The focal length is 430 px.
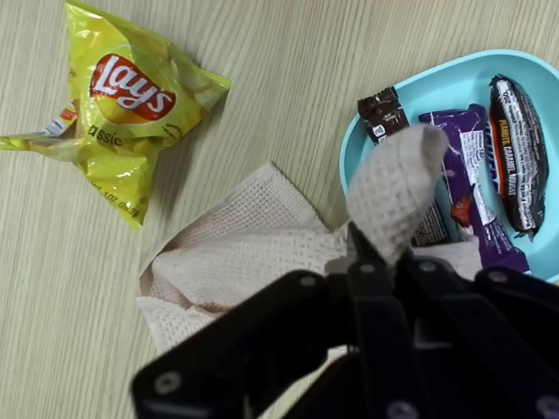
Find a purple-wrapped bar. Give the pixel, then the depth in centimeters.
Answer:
(460,157), 32.1 centimeters

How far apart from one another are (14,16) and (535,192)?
454 millimetres

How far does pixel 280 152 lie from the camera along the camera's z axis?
36.8cm

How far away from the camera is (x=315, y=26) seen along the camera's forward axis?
0.36 metres

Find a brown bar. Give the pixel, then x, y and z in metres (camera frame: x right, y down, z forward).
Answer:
[382,114], at (0.078, -0.072, 0.320)

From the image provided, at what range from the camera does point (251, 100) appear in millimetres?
367

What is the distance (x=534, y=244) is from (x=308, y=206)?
7.47 inches

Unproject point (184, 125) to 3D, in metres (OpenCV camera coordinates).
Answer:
(-0.076, -0.067, 0.346)

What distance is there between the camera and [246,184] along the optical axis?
0.37 m

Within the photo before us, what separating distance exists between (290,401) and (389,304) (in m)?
0.32

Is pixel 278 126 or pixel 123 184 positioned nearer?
pixel 123 184

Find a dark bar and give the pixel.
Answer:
[520, 157]

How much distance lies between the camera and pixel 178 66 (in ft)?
1.12

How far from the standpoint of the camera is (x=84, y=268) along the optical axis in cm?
39.4

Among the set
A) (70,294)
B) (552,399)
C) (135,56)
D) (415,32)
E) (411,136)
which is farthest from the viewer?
(70,294)

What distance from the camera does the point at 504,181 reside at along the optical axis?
331 millimetres

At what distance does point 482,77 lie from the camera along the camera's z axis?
337 mm

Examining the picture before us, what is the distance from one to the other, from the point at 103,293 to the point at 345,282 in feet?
1.07

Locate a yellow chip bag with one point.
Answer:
[117, 117]

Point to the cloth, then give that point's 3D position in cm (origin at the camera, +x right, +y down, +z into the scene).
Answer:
(397,186), at (4.1, -0.8, 14.7)

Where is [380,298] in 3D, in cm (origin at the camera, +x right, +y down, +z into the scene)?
(2.5, 2.2, 10.6)

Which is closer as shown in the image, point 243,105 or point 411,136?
point 411,136
